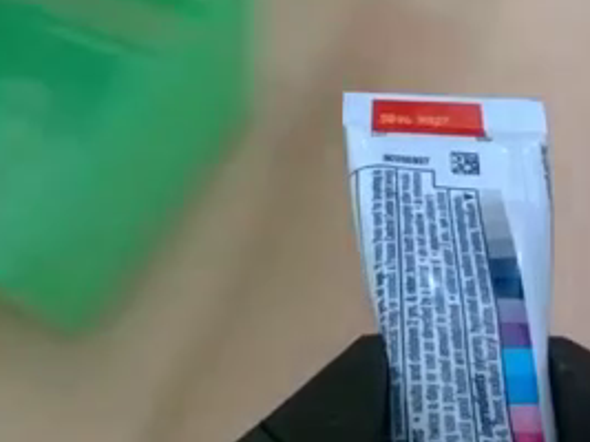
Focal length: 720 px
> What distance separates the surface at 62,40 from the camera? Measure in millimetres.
250
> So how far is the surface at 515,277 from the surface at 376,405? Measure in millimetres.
31
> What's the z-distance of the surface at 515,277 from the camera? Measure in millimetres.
103
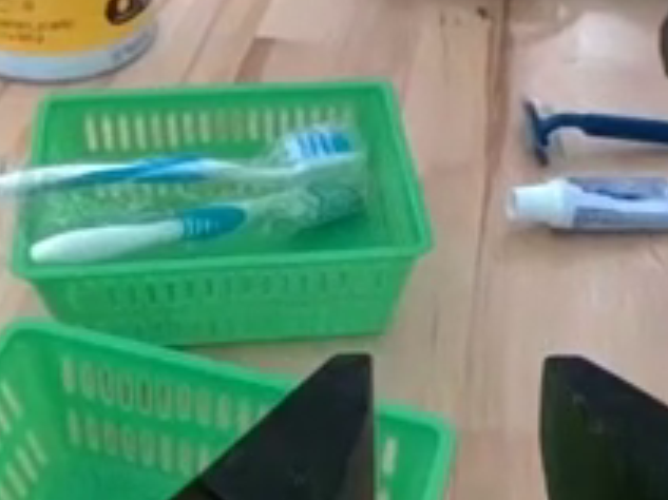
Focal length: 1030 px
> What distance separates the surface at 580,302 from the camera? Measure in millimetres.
435
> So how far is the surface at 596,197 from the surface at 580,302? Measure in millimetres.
55
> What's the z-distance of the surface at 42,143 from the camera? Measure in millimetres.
419
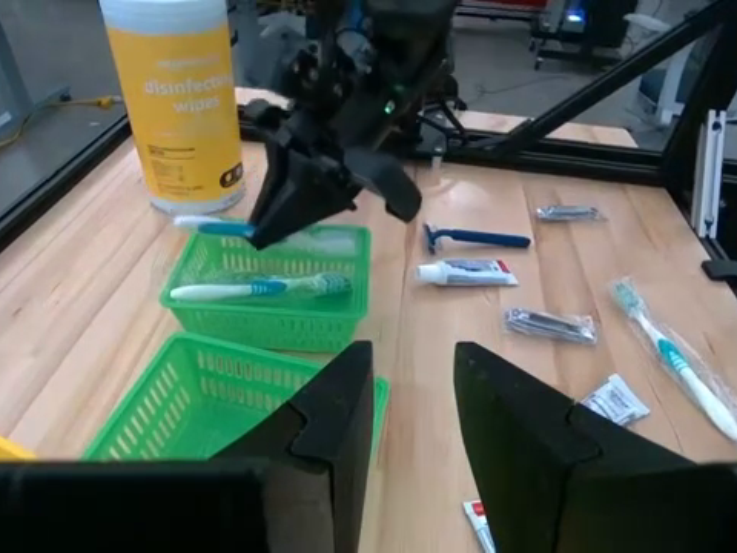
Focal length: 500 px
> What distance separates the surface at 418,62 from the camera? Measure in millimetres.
342
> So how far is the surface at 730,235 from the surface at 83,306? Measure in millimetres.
779
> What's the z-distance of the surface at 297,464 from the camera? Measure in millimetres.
58
